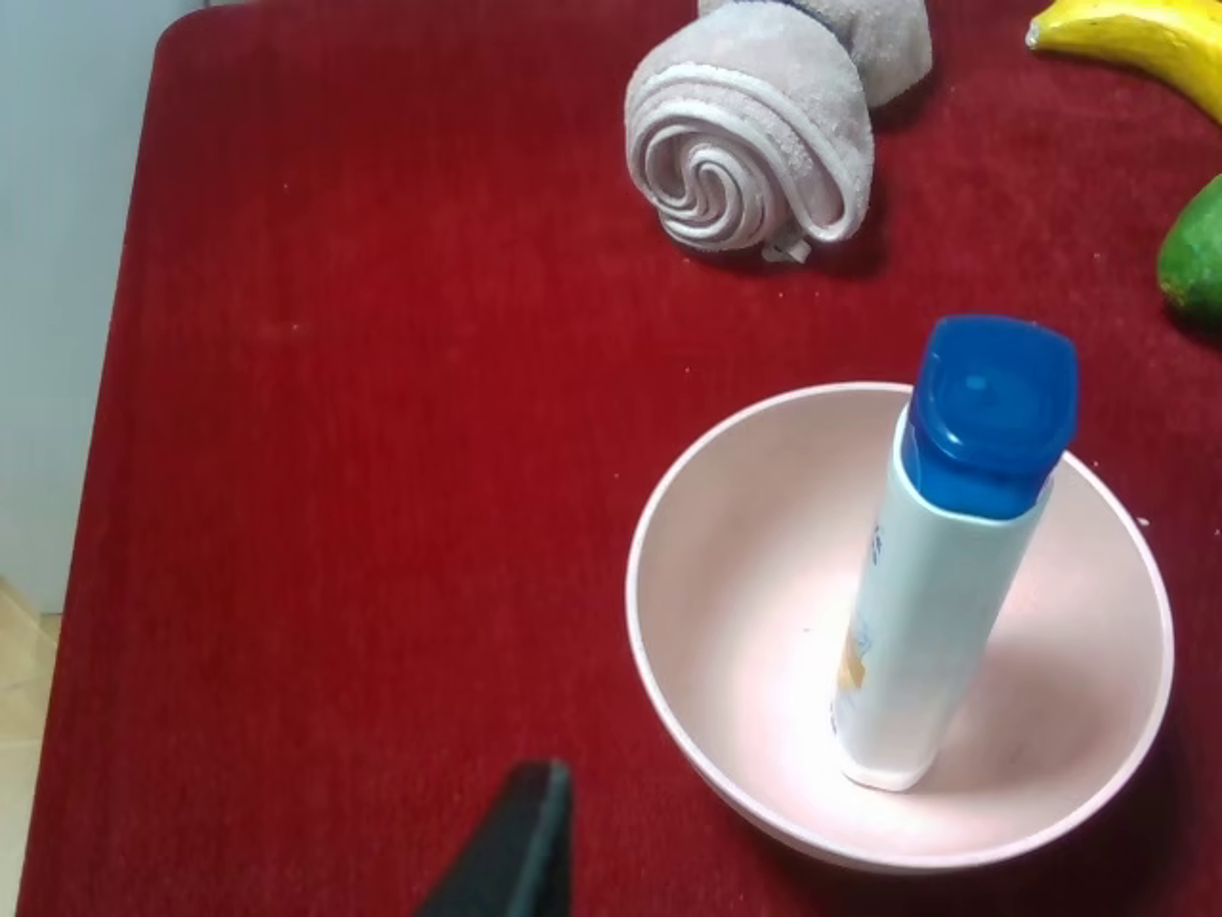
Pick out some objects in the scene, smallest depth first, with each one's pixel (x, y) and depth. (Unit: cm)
- white bottle blue cap: [993, 404], 23.0 cm
- pink bowl: [743, 574], 36.9 cm
- rolled gray towel: [747, 127], 41.6 cm

